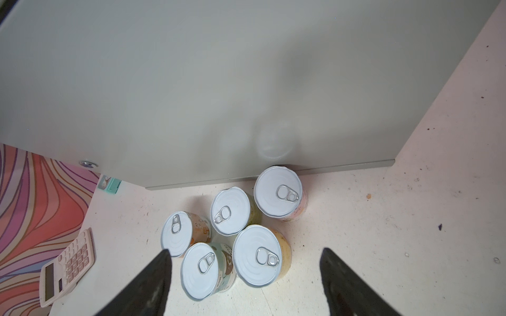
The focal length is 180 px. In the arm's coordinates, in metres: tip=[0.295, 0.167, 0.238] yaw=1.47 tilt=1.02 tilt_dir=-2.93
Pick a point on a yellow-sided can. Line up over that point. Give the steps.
Yellow-sided can: pixel (258, 255)
Spot straight below the gripper: (305, 256)
Error right in the picture: about -0.053 m
Error up in the picture: about 0.002 m
Picture right, in the arm's axes = (cos(yaw), sin(yaw)) = (cos(1.47), sin(1.47)) = (0.101, 0.995)
Picture up, in the arm's axes = (-sin(yaw), cos(yaw)) = (-0.995, 0.101)
Move = error right * picture right + error up * picture up = -0.053 * (0.101, 0.995) + 0.002 * (-0.995, 0.101) = (-0.007, -0.053) m
Target = tip + move = (0.295, 0.167) + (-0.007, -0.053) = (0.288, 0.114) m
Distance to move = sqrt((-0.007)^2 + (-0.053)^2) = 0.053 m
Lined up already (within 0.02 m)? 0.053 >= 0.02, so no
